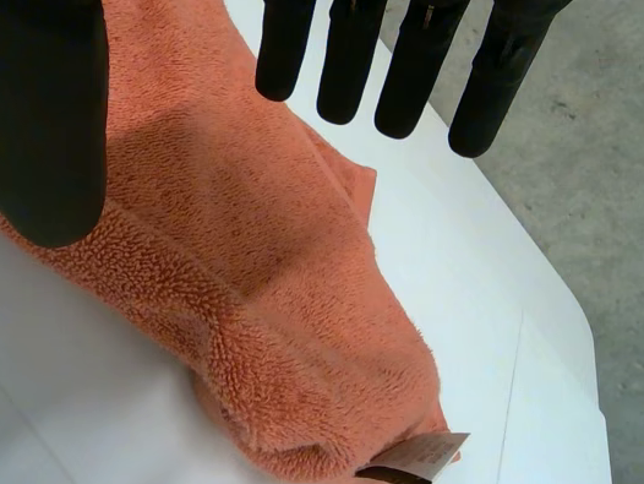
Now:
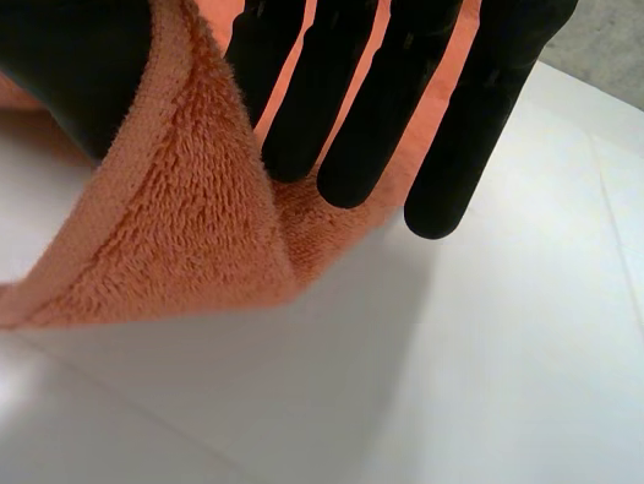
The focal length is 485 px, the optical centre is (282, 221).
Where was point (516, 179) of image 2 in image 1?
[450, 347]
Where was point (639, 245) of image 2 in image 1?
[519, 440]
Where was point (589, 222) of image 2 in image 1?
[490, 406]
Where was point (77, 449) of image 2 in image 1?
out of view
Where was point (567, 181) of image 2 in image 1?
[488, 360]
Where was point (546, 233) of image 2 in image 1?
[454, 409]
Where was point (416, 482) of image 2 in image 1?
out of view
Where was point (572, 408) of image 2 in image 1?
out of view
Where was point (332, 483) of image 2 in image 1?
out of view
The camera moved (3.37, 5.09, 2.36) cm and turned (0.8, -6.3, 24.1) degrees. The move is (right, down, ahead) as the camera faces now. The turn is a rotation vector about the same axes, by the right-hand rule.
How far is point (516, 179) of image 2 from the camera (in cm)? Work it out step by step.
In image 1: (450, 347)
Lens distortion: small
Corrected for the turn = (450, 347) rotated by (-0.8, 6.3, -24.1) degrees = (553, 265)
Disparity in y = 265 − 179 = 86 px
Pixels from centre = 265 − 221 = 44 px
Depth = (focal length × move down − pixels from centre × move ahead) / disparity = (485 × 5.09 − 44 × 2.36) / 86 = (2468.65 − 103.84) / 86 = 2364.81 / 86 = 27.5 cm
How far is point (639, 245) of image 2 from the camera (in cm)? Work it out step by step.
In image 1: (519, 440)
Lens distortion: small
Corrected for the turn = (519, 440) rotated by (-0.8, 6.3, -24.1) degrees = (667, 327)
Disparity in y = 327 − 245 = 82 px
Pixels from centre = 327 − 221 = 106 px
Depth = (focal length × move down − pixels from centre × move ahead) / disparity = (485 × 5.09 − 106 × 2.36) / 82 = (2468.65 − 250.16) / 82 = 2218.49 / 82 = 27.1 cm
